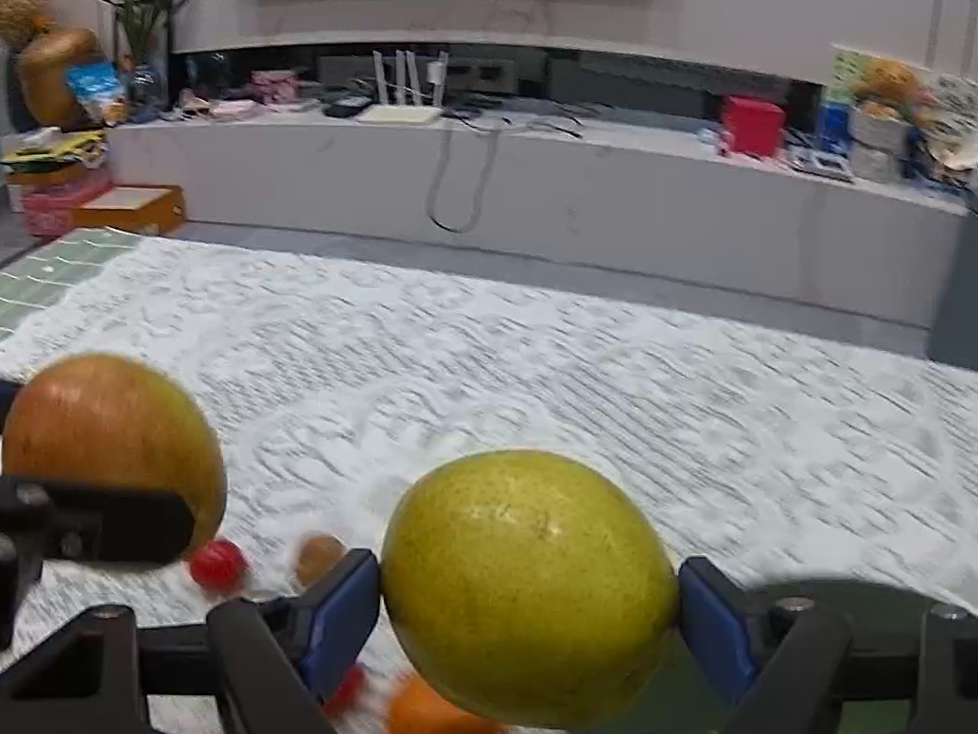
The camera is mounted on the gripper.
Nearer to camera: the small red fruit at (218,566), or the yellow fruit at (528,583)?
The yellow fruit is nearer the lens.
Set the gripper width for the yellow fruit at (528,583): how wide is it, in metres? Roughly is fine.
About 0.06 metres, judging by the image.
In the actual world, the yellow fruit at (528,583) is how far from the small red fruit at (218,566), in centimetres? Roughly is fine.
Straight line: 25 centimetres.
